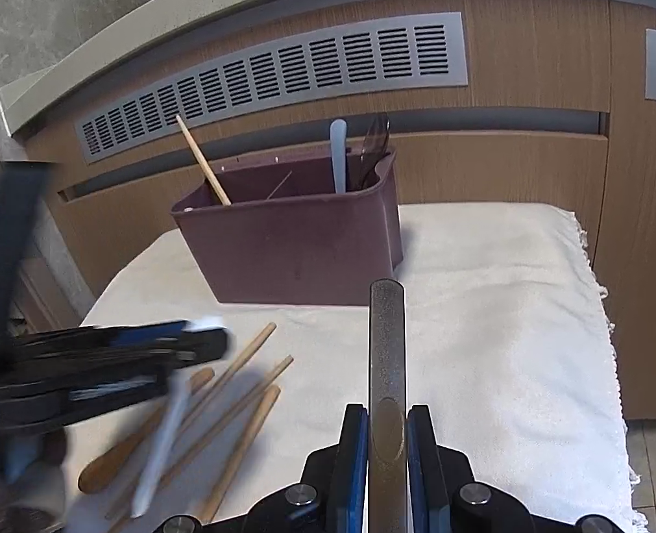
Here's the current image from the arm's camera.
[INFO] the surface at (326, 28)–the surface at (488, 325) distance: 33.7 centimeters
[INFO] camera-nearest of the surface at (512, 91) and the surface at (488, 325): the surface at (488, 325)
[INFO] the surface at (132, 280) to the surface at (416, 294) depth separation: 16.3 centimeters
[INFO] depth at the surface at (366, 263): 30.1 centimeters
[INFO] the surface at (326, 28) camera distance: 37.2 centimeters
